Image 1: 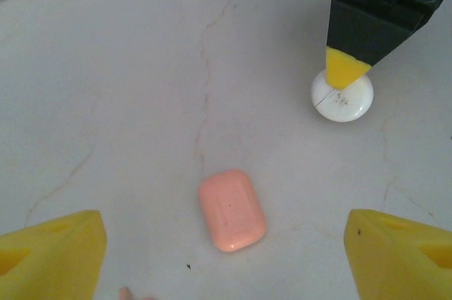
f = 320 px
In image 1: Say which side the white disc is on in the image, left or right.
Right.
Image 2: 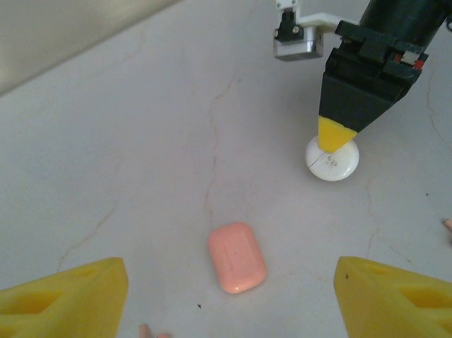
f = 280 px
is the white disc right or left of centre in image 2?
Right.
